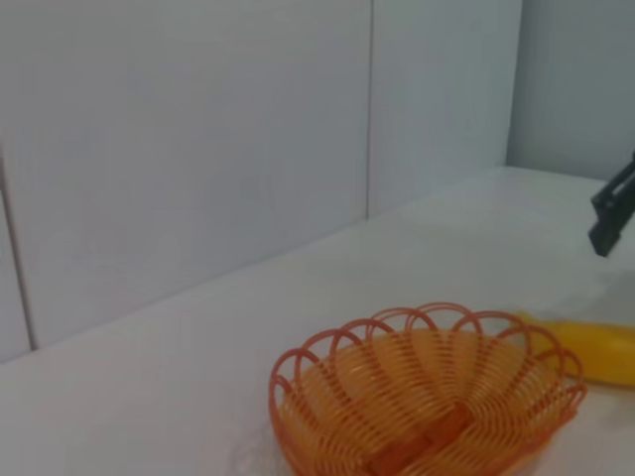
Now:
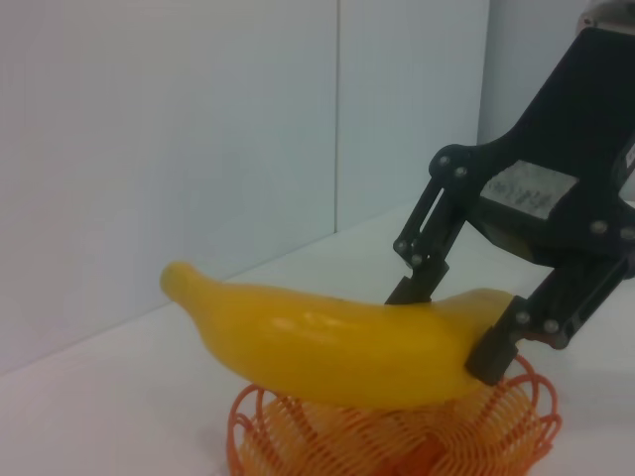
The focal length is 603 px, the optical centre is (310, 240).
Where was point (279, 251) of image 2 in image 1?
[312, 234]
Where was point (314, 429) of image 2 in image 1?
[347, 395]
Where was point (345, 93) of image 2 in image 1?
[379, 80]
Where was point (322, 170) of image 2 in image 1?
[356, 155]
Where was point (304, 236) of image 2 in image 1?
[336, 220]
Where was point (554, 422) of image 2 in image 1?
[579, 392]
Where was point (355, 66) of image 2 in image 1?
[390, 54]
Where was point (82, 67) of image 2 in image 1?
[132, 53]
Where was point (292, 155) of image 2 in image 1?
[326, 140]
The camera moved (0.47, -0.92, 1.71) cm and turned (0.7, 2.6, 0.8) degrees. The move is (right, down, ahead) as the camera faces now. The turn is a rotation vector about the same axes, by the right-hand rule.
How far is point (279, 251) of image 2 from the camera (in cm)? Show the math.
Match in image 1: (312, 234)
Lens distortion: small
Corrected for the turn = (312, 234) rotated by (-0.7, -2.6, -0.8) degrees = (285, 242)
Parallax in y = 242 - 251 = -9 px, too small to triangulate
Estimated depth ≈ 60.5 cm
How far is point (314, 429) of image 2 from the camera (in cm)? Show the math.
Match in image 1: (347, 395)
Lens distortion: small
Corrected for the turn = (347, 395) rotated by (-0.7, -2.6, -0.8) degrees = (322, 402)
Parallax in y = 402 - 429 = -27 px
Pixels from centre = 402 - 240 = 162 px
Depth = (focal length · move down - pixels from centre · move ahead) / parallax = (603 · (-0.92) - 162 · 1.71) / (-27) = (-554.76 - 277.02) / (-27) = -831.78 / (-27) = 30.8 cm
